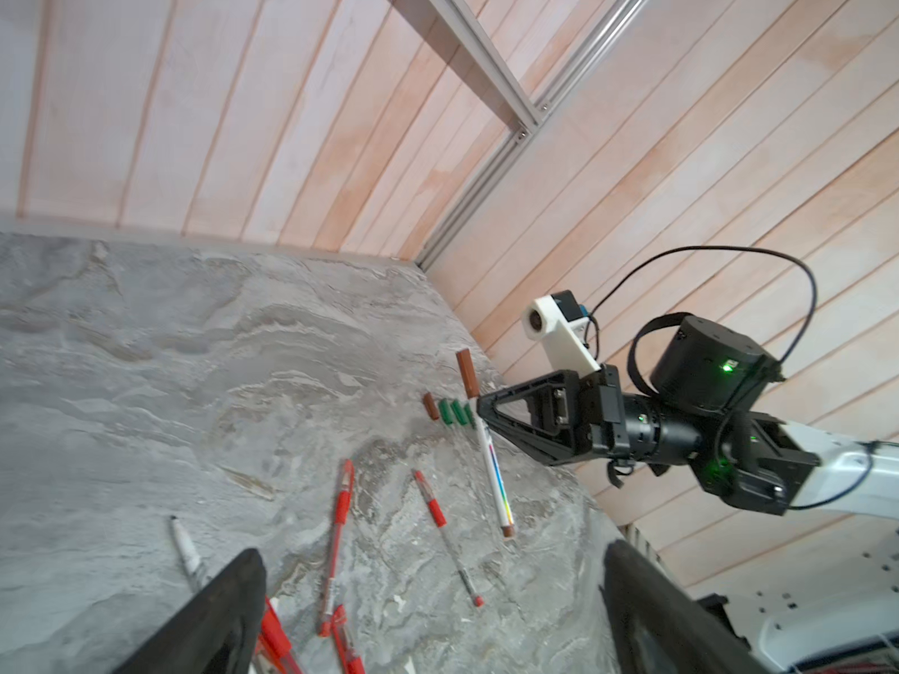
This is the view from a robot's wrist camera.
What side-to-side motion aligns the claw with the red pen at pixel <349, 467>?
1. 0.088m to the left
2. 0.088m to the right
1.
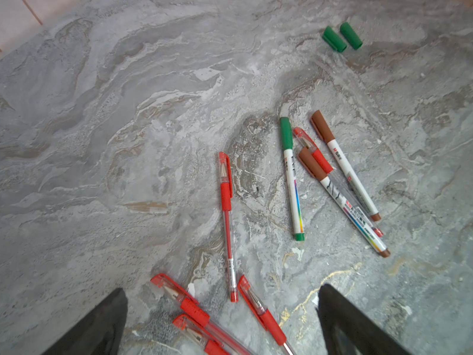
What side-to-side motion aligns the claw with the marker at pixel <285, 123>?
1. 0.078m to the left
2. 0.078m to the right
2.
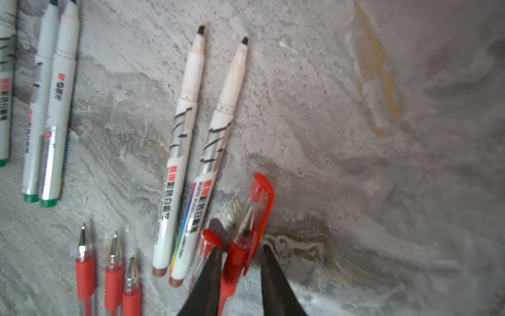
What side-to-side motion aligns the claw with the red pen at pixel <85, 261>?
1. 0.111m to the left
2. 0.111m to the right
1.
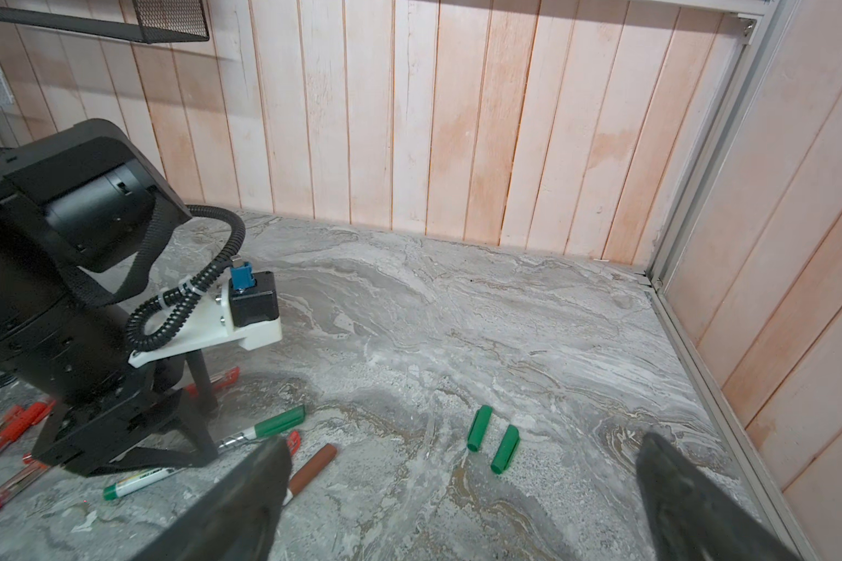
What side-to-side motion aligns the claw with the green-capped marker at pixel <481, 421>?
0.013m to the right.
